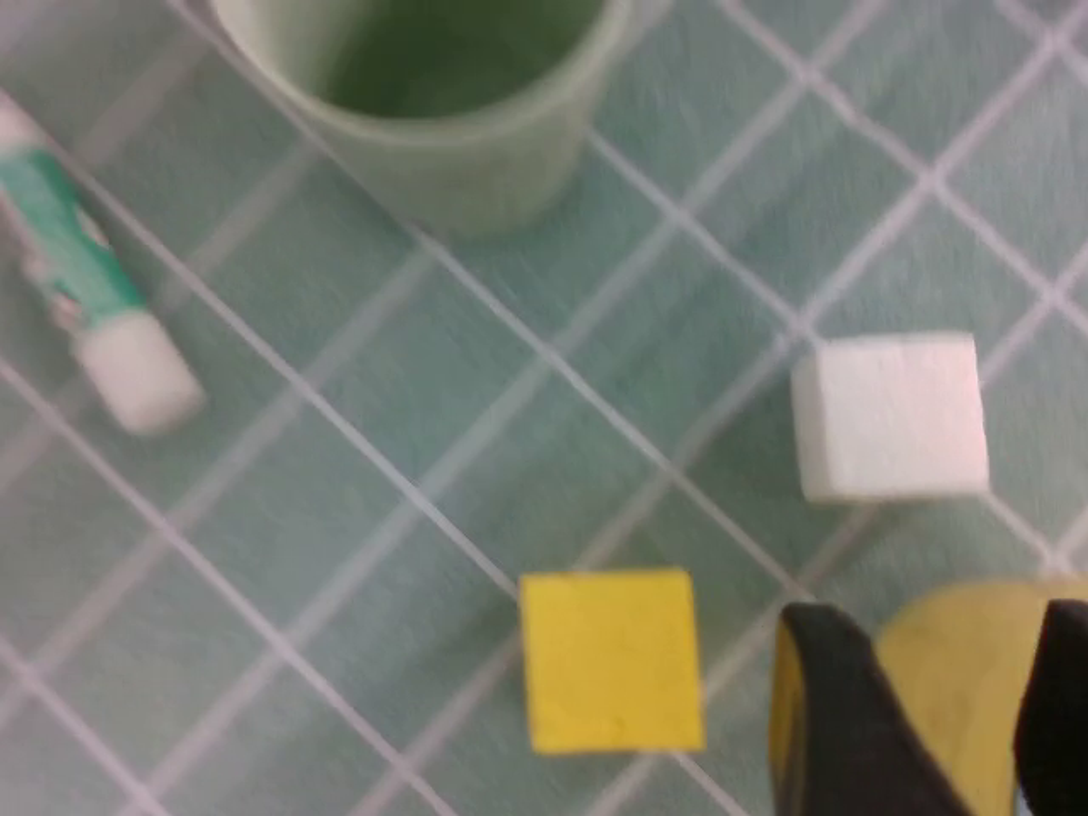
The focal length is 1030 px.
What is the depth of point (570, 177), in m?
0.293
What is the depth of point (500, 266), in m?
0.290
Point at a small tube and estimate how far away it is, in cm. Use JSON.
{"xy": [94, 298], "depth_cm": 26.7}
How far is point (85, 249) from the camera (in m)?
0.272
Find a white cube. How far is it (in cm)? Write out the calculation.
Pixel: (888, 419)
Edges: (794, 423), (981, 411)
Span in the image = sqrt((981 - 794)^2 + (423 - 411)^2) = 187 px
Physical span ≈ 4.5 cm
Distance from the camera = focal length * physical span / span in the image = 1030 * 4.5 / 187 = 24.8 cm
